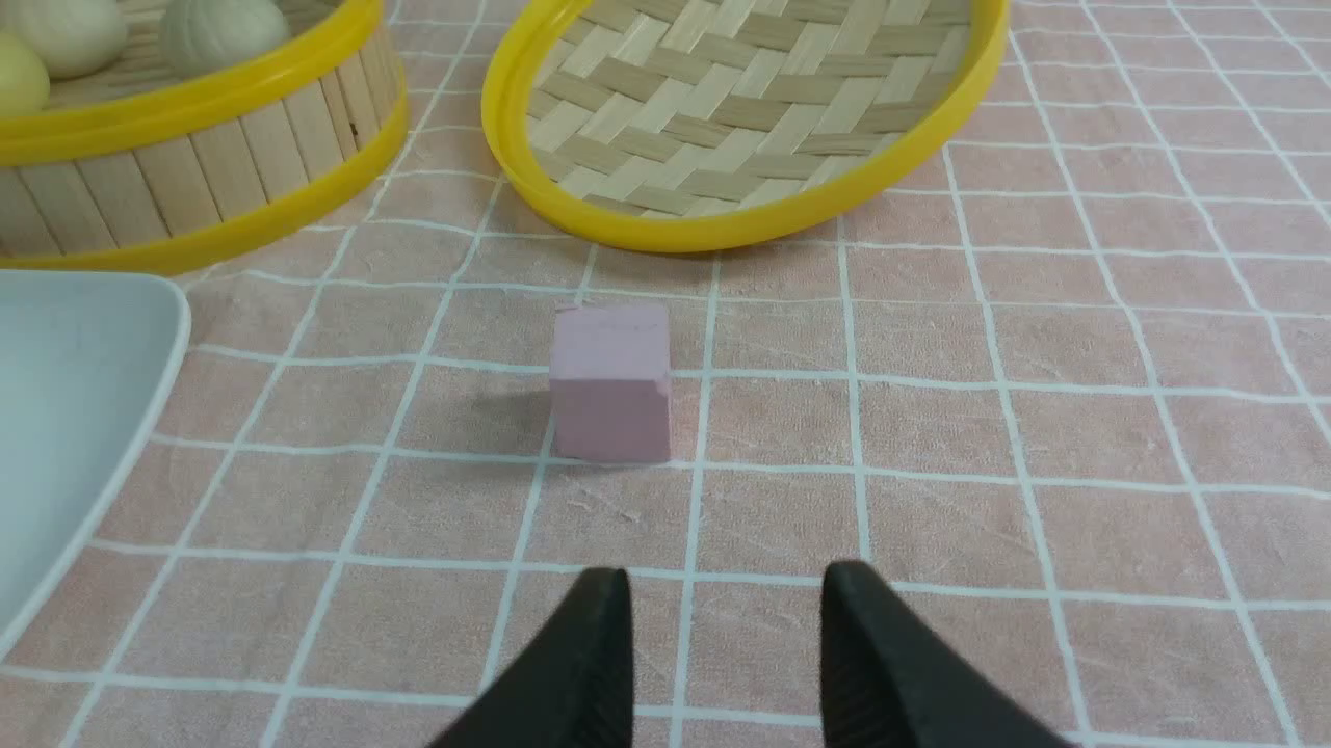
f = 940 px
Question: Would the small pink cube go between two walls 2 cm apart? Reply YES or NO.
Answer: NO

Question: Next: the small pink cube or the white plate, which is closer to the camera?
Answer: the small pink cube

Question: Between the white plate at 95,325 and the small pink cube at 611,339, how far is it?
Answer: 18.5 cm

